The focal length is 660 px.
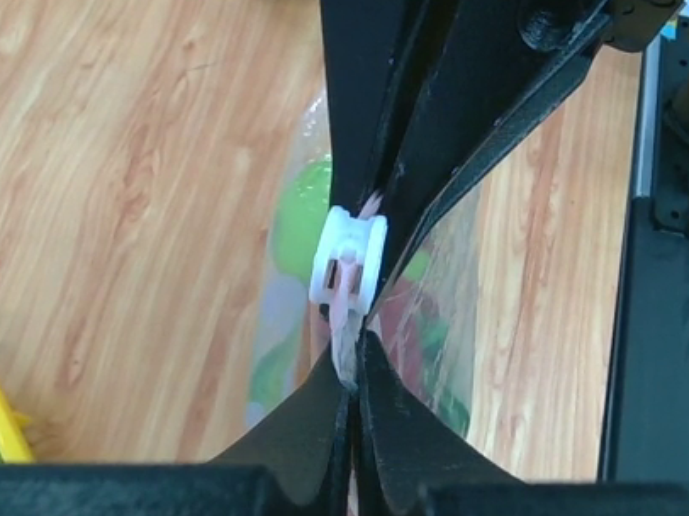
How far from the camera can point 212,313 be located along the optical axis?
0.47 m

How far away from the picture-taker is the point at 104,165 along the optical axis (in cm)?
50.9

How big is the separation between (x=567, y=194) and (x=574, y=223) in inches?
0.96

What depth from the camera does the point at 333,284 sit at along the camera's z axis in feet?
0.39

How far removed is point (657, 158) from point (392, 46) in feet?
1.55

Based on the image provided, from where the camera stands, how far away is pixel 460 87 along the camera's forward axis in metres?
0.09

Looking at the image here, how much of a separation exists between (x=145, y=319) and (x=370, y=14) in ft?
1.33

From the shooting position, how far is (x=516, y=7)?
83 mm

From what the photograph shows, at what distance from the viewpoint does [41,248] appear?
1.590 feet

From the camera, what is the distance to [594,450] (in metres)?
0.43

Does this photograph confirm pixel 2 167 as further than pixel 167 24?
No

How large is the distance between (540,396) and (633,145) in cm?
22.2

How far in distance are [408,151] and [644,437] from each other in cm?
40.2

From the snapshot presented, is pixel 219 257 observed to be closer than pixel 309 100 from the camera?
Yes

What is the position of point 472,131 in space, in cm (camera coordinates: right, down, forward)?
(1.9, -1.9, 9.8)

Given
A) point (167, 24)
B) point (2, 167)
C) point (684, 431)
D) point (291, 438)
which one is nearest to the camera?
point (291, 438)

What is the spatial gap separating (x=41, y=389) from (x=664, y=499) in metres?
0.47

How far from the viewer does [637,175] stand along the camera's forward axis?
1.666 feet

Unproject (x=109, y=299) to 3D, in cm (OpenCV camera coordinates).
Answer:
(-16.6, 2.9, 47.1)

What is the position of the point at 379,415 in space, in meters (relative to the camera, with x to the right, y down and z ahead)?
(0.005, 0.022, 0.092)

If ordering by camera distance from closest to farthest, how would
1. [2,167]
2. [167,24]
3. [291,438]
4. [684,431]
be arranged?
[291,438] → [684,431] → [2,167] → [167,24]

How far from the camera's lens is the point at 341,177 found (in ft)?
0.38
